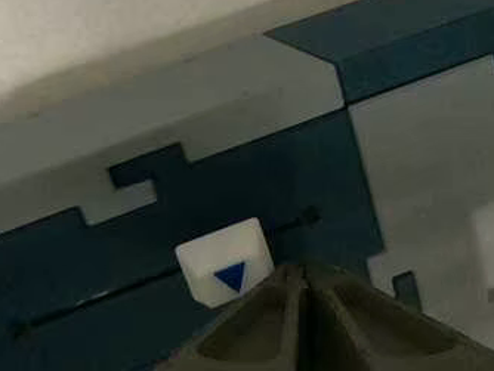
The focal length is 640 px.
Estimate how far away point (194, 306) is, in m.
0.148
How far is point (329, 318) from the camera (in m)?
0.111
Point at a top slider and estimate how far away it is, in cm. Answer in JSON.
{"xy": [225, 265], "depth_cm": 14.3}
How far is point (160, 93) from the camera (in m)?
0.162
